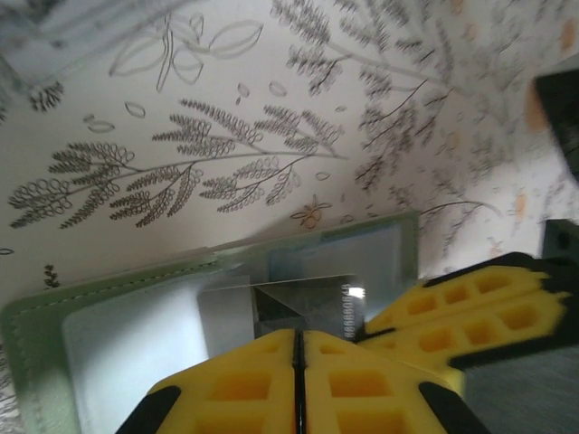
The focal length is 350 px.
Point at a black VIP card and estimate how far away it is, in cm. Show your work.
Pixel: (328, 305)
Edges: (253, 307), (364, 307)
Span in the image = 364 - 253 = 111 px
Actual span ~ 3.8 cm
Distance = focal length * actual span / span in the image = 350 * 3.8 / 111 = 12.0 cm
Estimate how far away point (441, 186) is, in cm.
18.4
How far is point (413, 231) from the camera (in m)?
0.174
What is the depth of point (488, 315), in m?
0.102
